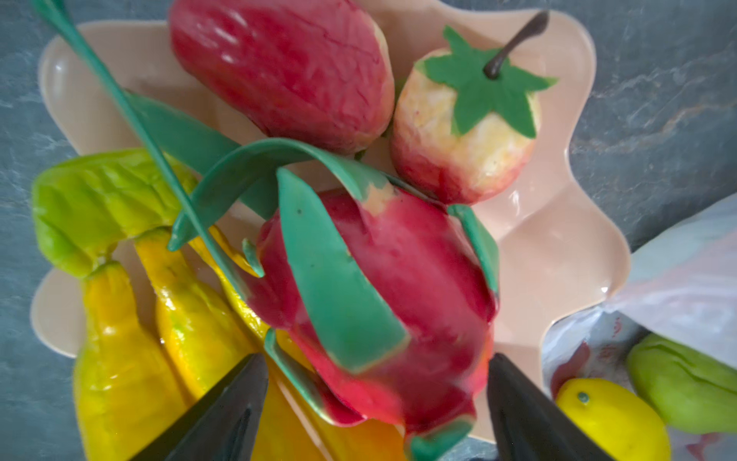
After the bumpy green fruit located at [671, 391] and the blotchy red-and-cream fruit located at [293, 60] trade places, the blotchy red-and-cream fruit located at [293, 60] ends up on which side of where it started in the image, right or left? right
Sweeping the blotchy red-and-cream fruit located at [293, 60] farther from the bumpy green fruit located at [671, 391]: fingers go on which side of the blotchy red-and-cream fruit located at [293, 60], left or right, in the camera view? right
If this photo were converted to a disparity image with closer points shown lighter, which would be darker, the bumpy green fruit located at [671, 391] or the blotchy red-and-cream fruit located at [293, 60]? the bumpy green fruit
